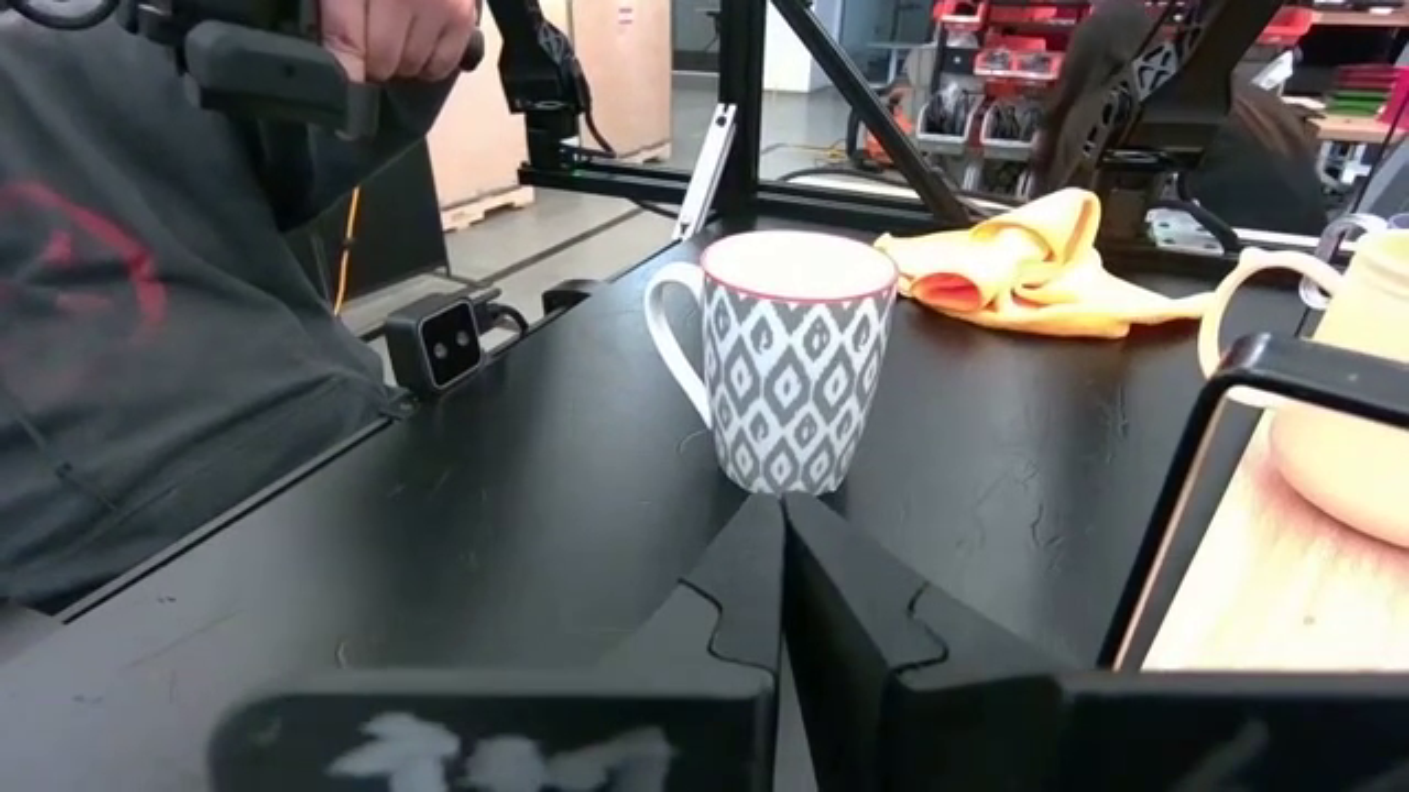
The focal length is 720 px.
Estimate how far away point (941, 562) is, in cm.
30.0
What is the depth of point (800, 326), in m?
0.279
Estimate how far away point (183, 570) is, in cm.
28.6
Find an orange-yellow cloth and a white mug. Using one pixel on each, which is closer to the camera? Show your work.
Orange-yellow cloth: at (1009, 276), depth ≈ 52.1 cm
White mug: at (789, 287), depth ≈ 28.3 cm
Comparison: 28.3 < 52.1
Closer: white mug
